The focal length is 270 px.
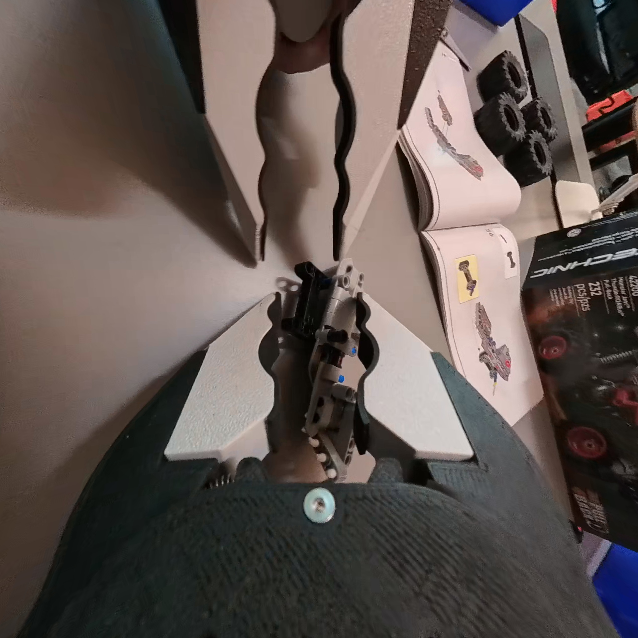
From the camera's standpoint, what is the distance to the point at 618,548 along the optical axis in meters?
0.32

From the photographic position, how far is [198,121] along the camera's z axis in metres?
0.15

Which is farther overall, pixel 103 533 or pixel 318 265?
pixel 318 265

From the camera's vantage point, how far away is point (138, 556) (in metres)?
0.04

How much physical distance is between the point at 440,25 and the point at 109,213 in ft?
0.50

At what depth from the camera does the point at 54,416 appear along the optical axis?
10.5cm

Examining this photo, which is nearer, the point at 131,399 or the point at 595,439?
the point at 131,399

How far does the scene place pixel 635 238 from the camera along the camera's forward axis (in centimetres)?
24.0

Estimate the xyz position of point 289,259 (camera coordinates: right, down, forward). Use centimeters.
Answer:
(-1.8, -3.6, 16.4)

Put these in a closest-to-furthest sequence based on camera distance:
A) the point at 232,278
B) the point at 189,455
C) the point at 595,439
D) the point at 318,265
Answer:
the point at 189,455
the point at 232,278
the point at 318,265
the point at 595,439

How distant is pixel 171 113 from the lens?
0.461 feet

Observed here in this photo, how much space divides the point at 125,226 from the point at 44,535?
12.7 centimetres

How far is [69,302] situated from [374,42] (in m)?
0.16

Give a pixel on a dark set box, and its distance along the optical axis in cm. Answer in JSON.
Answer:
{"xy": [586, 345], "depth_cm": 25.5}

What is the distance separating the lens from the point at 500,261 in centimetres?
26.0

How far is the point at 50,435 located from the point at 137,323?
5.1 cm

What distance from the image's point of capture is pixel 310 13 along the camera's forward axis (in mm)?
116

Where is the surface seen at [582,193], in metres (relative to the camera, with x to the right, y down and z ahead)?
(0.406, -0.194, 0.413)
